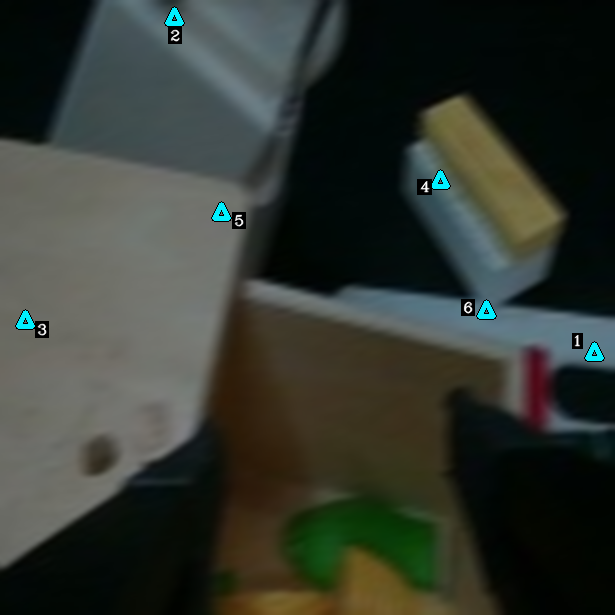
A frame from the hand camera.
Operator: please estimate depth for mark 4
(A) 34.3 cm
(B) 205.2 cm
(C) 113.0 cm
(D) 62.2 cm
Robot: (A) 34.3 cm
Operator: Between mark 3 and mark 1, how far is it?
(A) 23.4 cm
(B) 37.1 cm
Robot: (A) 23.4 cm
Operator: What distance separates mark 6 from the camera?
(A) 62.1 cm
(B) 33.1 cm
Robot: (B) 33.1 cm
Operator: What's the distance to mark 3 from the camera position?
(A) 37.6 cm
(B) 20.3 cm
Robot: (B) 20.3 cm
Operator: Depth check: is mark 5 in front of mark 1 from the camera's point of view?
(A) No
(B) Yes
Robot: (B) Yes
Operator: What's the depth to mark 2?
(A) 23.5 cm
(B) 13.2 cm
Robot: (A) 23.5 cm
